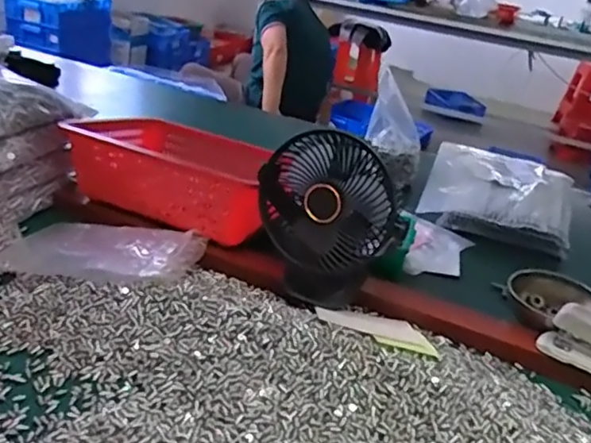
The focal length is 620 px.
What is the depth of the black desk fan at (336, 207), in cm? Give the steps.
Edges: (326, 128), (326, 308)
True span ~ 19.4 cm
Span in pixels = 308 - 128 = 180 px
Depth = focal length * true span / span in pixels = 620 * 19.4 / 180 = 66.8 cm
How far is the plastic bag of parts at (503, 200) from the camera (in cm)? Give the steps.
Edges: (428, 178), (571, 217)
True span ~ 25.2 cm
Span in pixels = sqrt((571 - 428)**2 + (217 - 178)**2) = 148 px
Depth = focal length * true span / span in pixels = 620 * 25.2 / 148 = 105.6 cm
